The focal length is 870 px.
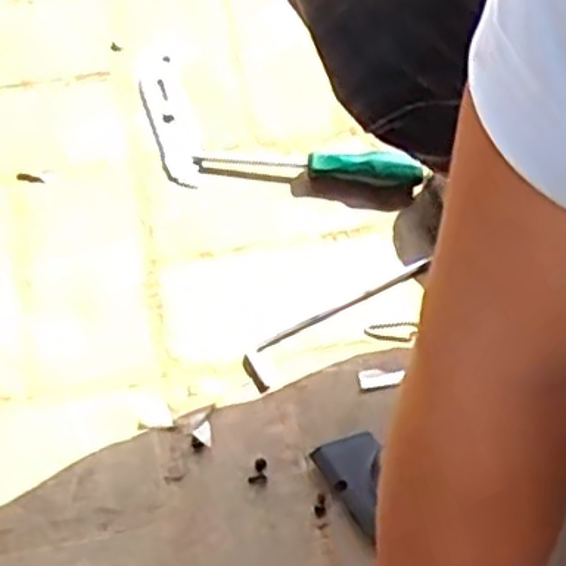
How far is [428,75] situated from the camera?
0.362 m

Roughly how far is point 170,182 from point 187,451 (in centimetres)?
23.5

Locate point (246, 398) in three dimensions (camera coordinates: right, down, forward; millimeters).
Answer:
(-27, 87, 649)

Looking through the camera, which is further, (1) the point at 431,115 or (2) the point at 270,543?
(2) the point at 270,543

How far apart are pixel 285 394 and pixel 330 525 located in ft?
0.340

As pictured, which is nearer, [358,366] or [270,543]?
[270,543]

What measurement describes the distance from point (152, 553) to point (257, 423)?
0.117m

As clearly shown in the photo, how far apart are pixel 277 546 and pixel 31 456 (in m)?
0.191

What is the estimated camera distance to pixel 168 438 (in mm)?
632

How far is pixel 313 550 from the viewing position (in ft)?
1.953

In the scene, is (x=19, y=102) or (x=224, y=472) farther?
(x=19, y=102)

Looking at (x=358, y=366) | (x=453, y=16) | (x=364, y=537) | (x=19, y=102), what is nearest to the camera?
(x=453, y=16)

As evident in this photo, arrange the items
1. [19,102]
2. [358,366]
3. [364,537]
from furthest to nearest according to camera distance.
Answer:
[19,102]
[358,366]
[364,537]

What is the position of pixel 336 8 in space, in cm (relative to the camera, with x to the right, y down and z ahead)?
(2.2, -11.0, 35.3)

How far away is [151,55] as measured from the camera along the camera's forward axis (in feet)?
2.578

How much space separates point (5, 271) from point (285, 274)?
0.221 metres

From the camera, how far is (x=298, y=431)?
636mm

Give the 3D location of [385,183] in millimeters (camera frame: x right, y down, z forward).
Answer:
(84, -81, 714)

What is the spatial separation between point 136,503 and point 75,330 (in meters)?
0.146

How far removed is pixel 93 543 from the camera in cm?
59.9

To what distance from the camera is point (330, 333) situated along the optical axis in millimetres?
671

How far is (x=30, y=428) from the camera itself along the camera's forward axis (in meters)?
0.642

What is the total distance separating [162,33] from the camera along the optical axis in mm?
800
